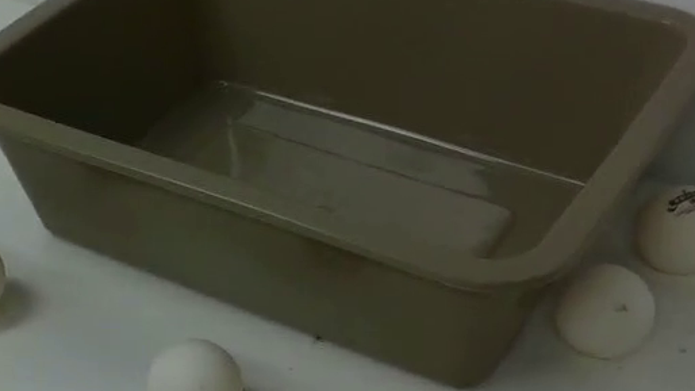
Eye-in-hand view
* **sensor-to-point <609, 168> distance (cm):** 51.0
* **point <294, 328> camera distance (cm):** 56.2
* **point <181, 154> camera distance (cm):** 68.2
